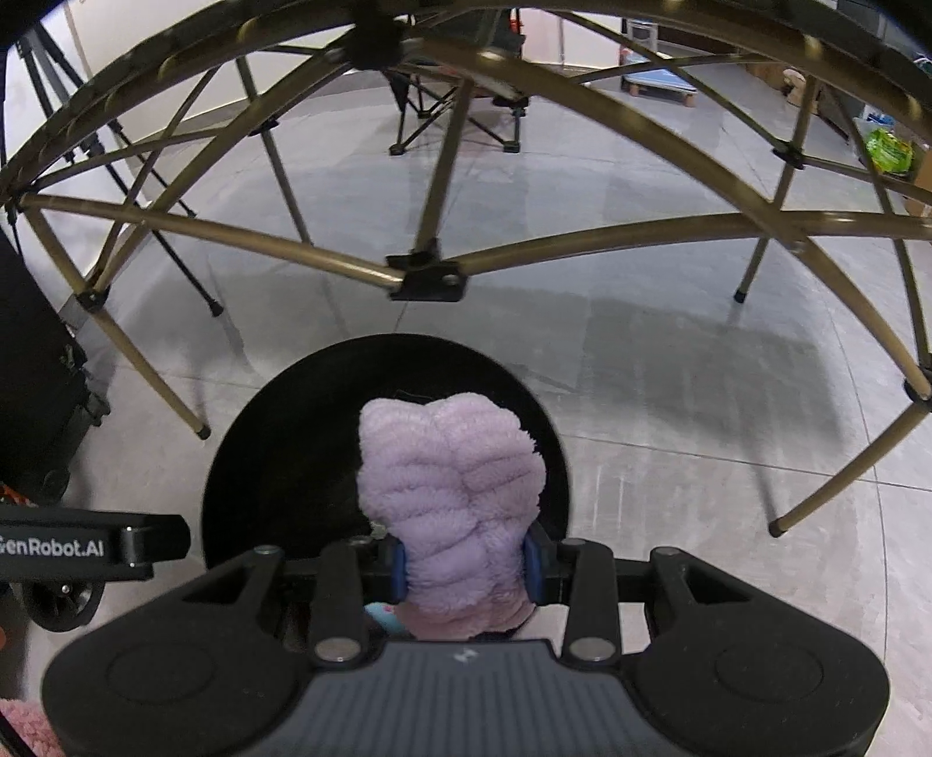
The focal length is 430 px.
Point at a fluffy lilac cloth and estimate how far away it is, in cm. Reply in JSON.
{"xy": [451, 474], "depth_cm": 12.2}
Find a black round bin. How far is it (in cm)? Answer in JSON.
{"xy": [286, 463], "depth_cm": 31.0}
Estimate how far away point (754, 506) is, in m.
0.463
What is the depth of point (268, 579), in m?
0.076
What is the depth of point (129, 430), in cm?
60.7
